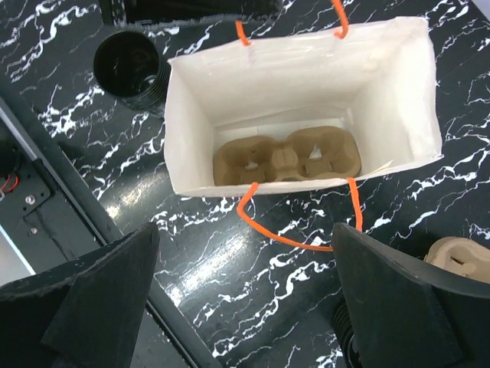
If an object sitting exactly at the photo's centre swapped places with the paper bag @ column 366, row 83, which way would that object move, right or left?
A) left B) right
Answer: B) right
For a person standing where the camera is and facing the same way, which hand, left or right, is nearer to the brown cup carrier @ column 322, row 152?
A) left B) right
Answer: B) right
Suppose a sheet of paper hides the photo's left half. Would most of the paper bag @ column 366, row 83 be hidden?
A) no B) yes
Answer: A) no
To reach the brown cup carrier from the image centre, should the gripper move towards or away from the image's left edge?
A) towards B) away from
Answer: B) away from
